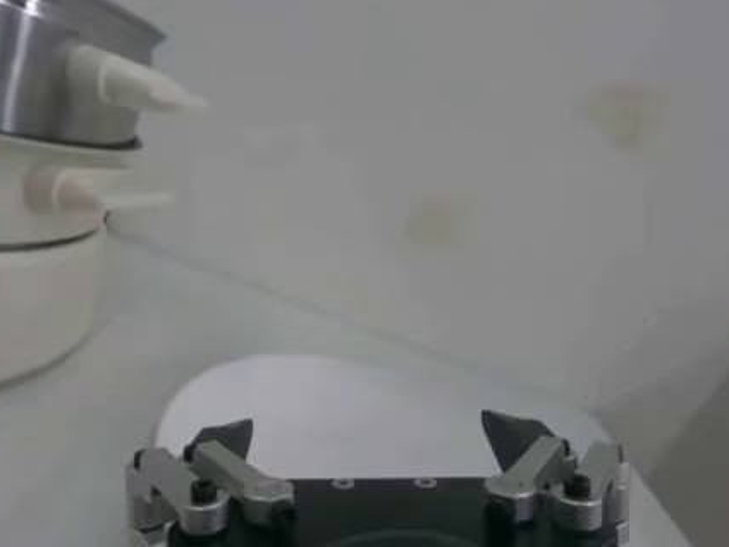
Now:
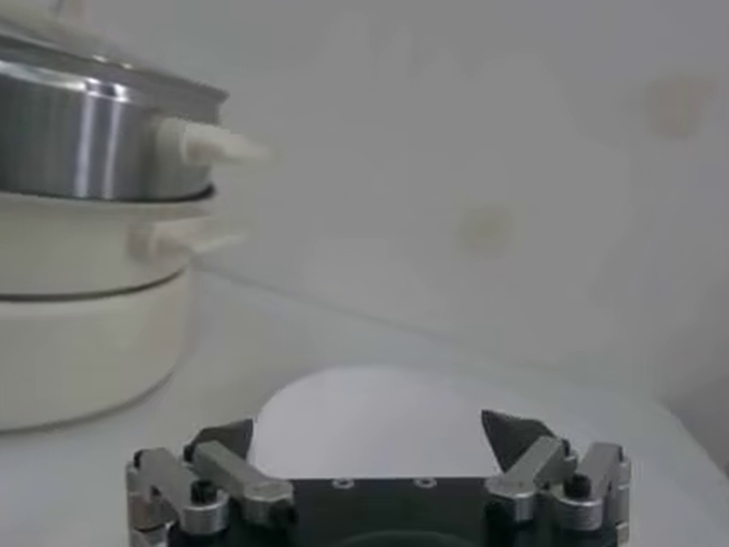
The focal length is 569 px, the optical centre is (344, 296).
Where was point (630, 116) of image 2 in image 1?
[586, 122]
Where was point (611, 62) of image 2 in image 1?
[572, 65]
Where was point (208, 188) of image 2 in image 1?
[132, 140]
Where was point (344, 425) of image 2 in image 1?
[268, 418]
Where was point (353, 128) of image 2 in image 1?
[304, 103]
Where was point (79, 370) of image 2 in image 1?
out of view
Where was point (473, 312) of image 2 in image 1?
[413, 309]
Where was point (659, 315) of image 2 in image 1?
[595, 326]
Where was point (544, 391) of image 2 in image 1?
[478, 395]
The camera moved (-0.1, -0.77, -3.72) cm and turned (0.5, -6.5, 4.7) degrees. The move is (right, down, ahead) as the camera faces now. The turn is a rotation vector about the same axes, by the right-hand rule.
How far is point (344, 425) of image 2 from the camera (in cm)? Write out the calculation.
Same point in image 1: (268, 418)
Lens distortion: small
With the camera's turn undone = (268, 418) rotated by (-0.5, 6.5, -4.7) degrees = (343, 425)
Shift in x = 343 - 344 = -1 px, too small to triangulate
Depth ≈ 42.6 cm
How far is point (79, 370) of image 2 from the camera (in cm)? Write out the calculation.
Same point in image 1: out of view, so can't triangulate
Depth ≈ 34.6 cm
